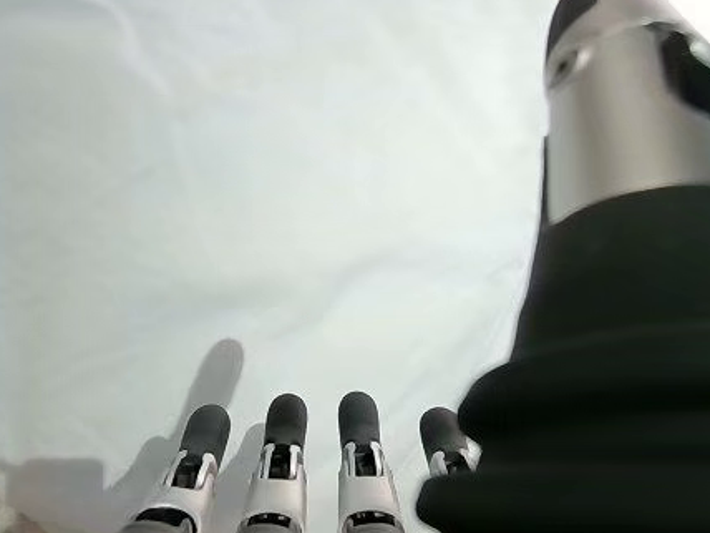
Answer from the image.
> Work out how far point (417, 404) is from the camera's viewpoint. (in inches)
approximately 9.7 inches
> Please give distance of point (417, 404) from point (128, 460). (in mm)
approximately 142 millimetres
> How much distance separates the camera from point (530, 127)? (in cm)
approximately 38.6 centimetres
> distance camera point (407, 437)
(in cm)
approximately 24.4 centimetres
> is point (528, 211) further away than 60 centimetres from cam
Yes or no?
no
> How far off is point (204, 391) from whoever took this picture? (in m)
approximately 0.237 metres
